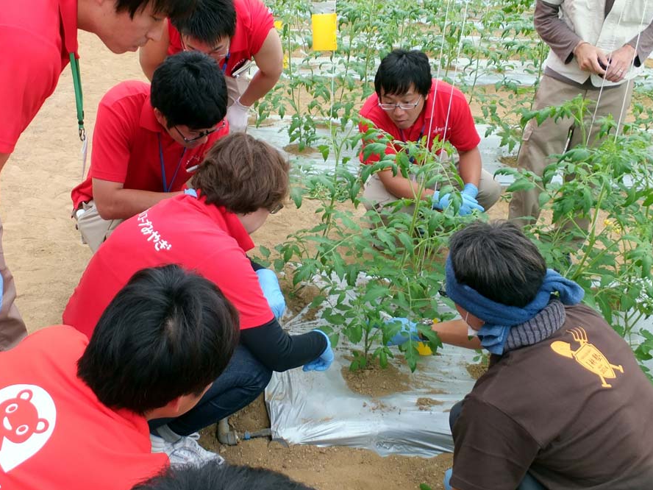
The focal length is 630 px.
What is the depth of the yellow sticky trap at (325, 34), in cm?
235.9
